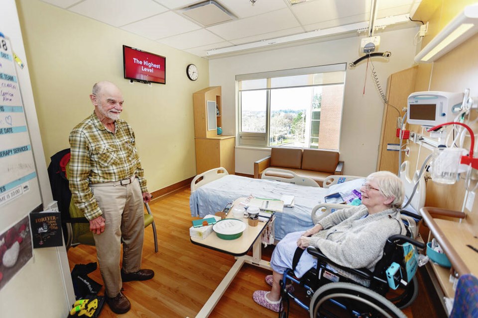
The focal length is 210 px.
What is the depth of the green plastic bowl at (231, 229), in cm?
138.2
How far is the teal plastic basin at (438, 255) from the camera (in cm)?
97.6
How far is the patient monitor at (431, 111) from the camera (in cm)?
144.1
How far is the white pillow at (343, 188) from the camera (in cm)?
210.5
